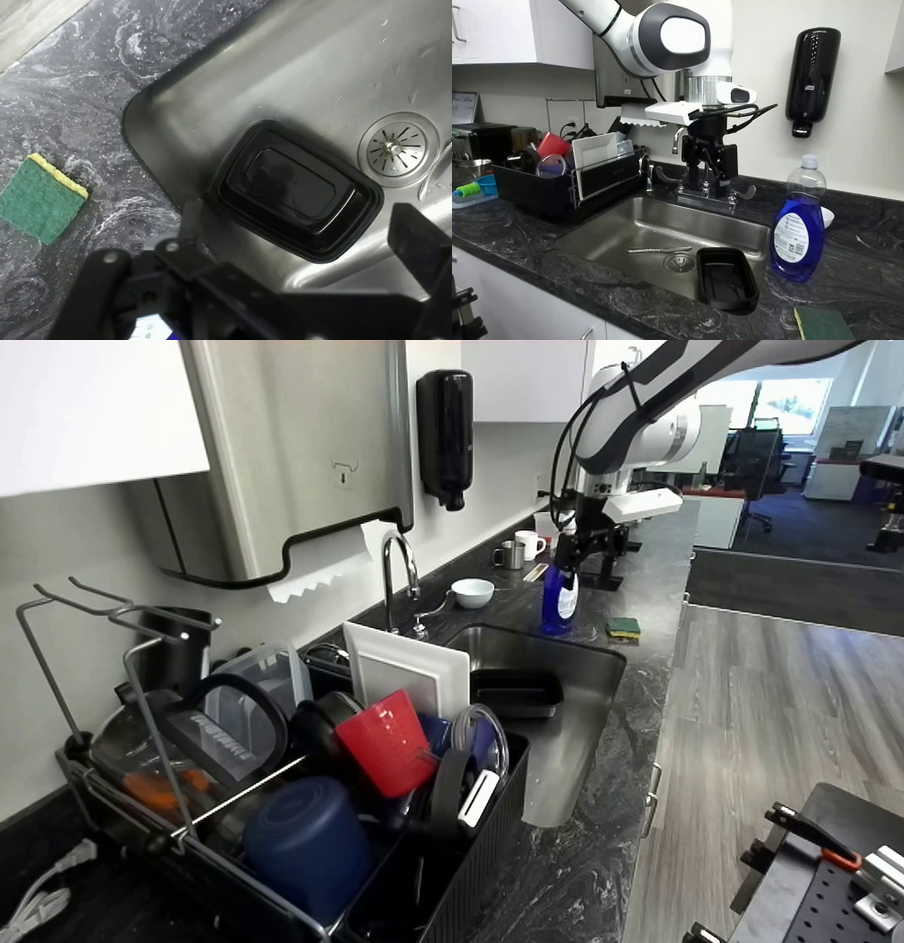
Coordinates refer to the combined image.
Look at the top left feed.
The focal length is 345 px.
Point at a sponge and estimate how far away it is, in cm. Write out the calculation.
Location: (40, 203)
Edge pixels: (11, 179), (70, 221)
Size in the image = √((70 − 11)² + (221 − 179)²) = 72 px
Real size ≈ 7.2 cm
Depth = focal length × real size / size in the image = 345 × 7.2 / 72 = 34.5 cm
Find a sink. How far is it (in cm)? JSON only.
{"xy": [301, 79], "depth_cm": 47.6}
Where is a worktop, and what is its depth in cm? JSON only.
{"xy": [79, 79], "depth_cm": 32.6}
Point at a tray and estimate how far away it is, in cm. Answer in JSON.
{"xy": [293, 181], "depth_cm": 50.9}
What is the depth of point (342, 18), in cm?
44.4
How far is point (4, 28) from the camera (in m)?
1.211
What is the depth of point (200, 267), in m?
0.099
